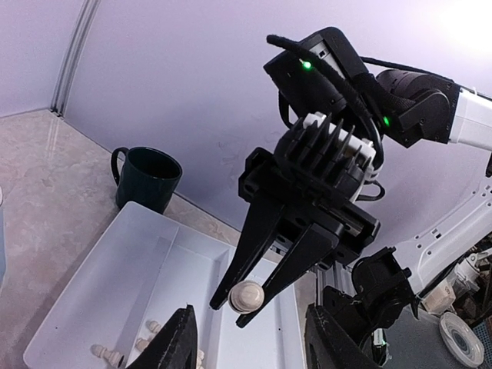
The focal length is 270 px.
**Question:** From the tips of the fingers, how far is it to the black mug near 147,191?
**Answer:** About 30 cm.

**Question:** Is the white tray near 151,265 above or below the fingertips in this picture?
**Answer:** Above.

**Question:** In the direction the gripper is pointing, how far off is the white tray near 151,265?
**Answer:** About 19 cm.

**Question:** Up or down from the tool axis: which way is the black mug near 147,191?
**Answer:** Down.

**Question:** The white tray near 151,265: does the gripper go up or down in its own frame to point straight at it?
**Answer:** Down.

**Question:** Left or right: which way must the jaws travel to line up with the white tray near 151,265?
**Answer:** Left.

